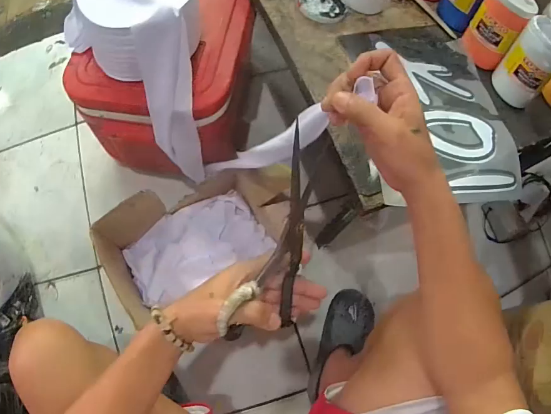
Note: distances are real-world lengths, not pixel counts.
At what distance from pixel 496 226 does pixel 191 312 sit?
88.6cm

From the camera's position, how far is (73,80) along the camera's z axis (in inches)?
23.73

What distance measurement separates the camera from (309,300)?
0.44m

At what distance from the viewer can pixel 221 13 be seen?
0.69 m

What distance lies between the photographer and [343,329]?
2.515 ft

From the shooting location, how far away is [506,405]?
0.956ft

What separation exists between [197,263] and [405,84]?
0.51 m

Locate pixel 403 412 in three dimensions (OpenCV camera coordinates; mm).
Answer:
(160, 252, 408)

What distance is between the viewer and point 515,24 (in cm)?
50.1

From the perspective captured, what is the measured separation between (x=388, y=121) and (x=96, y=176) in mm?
807

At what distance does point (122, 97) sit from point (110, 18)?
154mm

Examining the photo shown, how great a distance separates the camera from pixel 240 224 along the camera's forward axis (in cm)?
77.4

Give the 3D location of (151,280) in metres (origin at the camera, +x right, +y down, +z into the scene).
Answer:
(-0.234, 0.142, 0.698)

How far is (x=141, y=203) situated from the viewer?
2.057 ft

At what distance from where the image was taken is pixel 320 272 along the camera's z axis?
2.836 feet

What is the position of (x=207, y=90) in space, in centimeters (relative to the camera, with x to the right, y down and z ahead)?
(-11.5, -19.7, 62.6)
